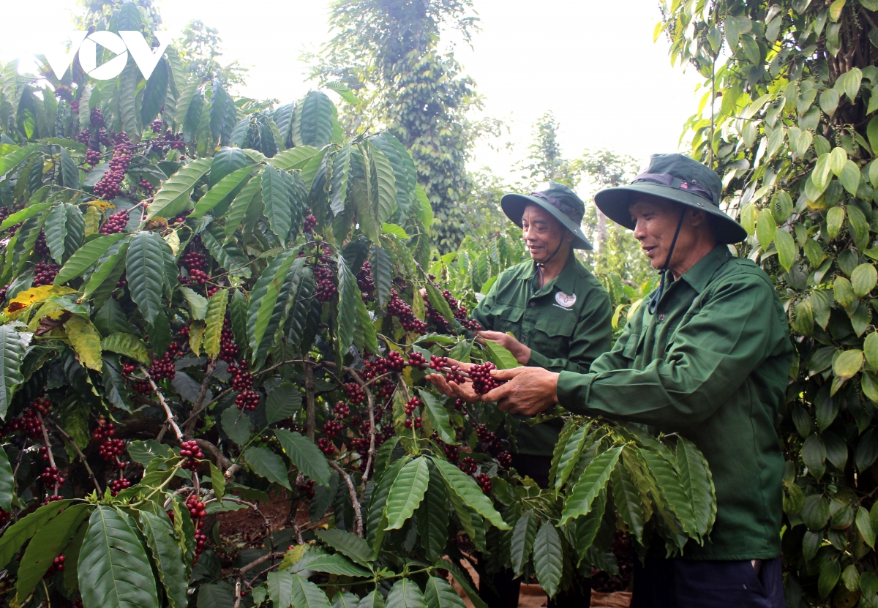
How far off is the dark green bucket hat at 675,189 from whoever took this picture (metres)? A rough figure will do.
1.7 m or so.
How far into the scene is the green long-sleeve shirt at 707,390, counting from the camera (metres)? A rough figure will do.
Roughly 1.4 m.
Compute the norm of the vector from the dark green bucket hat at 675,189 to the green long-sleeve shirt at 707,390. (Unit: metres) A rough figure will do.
0.5 m or so.
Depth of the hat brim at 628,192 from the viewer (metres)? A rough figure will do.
1.8 m from the camera.
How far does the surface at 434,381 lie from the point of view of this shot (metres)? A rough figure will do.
Maybe 1.6 m.
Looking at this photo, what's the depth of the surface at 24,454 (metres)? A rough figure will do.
It's roughly 1.5 m from the lens.
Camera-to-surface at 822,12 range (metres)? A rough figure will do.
About 1.9 m.
